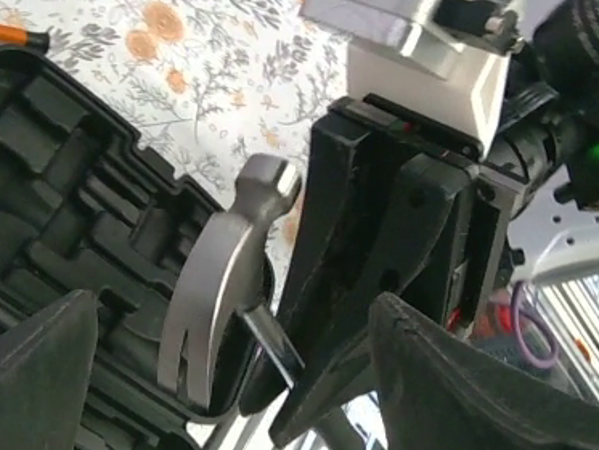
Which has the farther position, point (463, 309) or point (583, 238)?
point (583, 238)

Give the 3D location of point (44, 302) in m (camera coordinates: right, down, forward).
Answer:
(-0.142, 0.043, 0.337)

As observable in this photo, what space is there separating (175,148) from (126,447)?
0.227 metres

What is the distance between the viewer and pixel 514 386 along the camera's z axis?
90 mm

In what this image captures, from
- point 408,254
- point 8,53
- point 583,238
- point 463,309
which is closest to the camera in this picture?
point 408,254

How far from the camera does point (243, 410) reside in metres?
0.249

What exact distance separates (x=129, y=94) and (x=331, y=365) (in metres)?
0.309

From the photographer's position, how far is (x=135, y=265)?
1.275 feet

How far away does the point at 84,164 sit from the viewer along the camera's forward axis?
1.309 ft

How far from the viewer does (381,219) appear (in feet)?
0.781

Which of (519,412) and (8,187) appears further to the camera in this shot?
(8,187)

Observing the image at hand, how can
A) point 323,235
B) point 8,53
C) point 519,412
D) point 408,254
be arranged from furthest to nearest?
point 8,53, point 323,235, point 408,254, point 519,412

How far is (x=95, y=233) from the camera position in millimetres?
375

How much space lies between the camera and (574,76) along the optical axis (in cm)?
24.3

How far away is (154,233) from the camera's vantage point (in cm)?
41.8

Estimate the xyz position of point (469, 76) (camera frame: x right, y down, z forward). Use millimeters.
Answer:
(52, -46, 197)

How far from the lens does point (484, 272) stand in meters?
0.239

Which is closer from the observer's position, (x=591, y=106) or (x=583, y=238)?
(x=591, y=106)

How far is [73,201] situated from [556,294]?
0.707m

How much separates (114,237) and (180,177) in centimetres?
6.9

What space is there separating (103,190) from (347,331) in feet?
0.725

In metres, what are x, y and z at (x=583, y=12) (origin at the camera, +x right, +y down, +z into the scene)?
(0.103, -0.077, 0.234)

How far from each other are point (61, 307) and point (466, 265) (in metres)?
0.161
